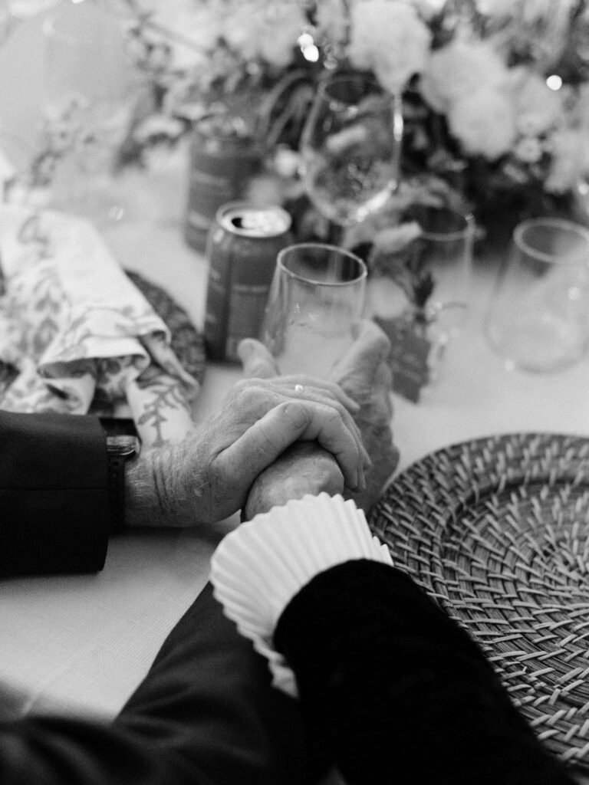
The physical width of the stemmed wine glass at column 352, row 148 comes out to 75 mm.
Measured end to end, the aluminum beverage can at column 240, row 272 is approximately 117 mm.
Seen from the camera, of the ruffled white cuff at column 286, row 565 and the white flower at column 460, row 72 the further one is the white flower.
The distance of the white flower at column 460, row 72 from the stemmed wine glass at column 352, row 148 is about 140 mm.
